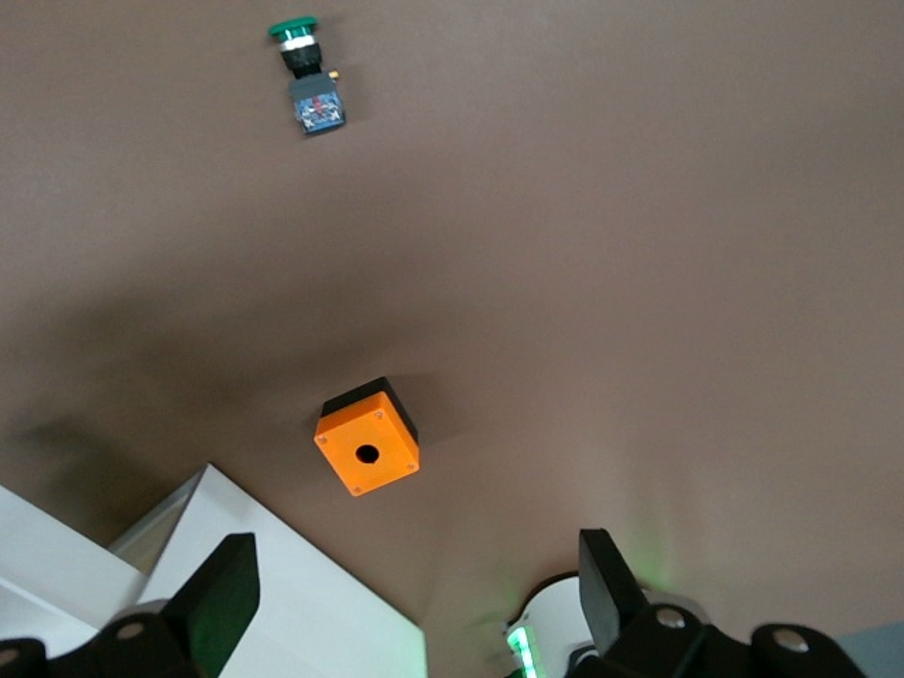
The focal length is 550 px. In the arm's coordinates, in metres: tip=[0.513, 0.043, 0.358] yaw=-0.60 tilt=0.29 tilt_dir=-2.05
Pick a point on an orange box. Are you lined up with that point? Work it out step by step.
Orange box: at (365, 437)
Spot straight below the gripper: (424, 247)
Error right in the picture ≈ -0.058 m
Error up in the picture ≈ -0.161 m
Picture right, in the arm's axes = (cos(yaw), sin(yaw)) = (cos(-0.60), sin(-0.60)) = (0.825, -0.565)
Picture up, in the arm's axes = (-sin(yaw), cos(yaw)) = (0.565, 0.825)
Move = error right × picture right + error up × picture up = -0.058 × (0.825, -0.565) + (-0.161) × (0.565, 0.825) = (-0.139, -0.100) m
New position = tip + move = (0.513, 0.043) + (-0.139, -0.100) = (0.374, -0.057) m
Length of the move = √((-0.139)² + (-0.100)²) = 0.171 m
Lined up (within 0.02 m)? 0.171 ≥ 0.02, so no
